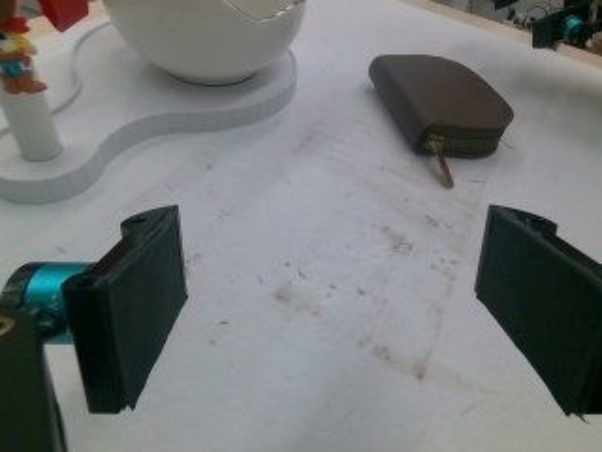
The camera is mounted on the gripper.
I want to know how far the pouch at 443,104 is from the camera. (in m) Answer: About 0.292 m.
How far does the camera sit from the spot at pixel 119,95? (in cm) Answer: I'd say 26.3 cm.
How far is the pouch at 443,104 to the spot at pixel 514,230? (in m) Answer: Approximately 0.225 m.
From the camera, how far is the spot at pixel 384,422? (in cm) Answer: 15.9 cm.
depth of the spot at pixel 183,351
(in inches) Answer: Somewhere near 6.5 in.
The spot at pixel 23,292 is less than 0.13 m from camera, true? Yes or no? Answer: Yes
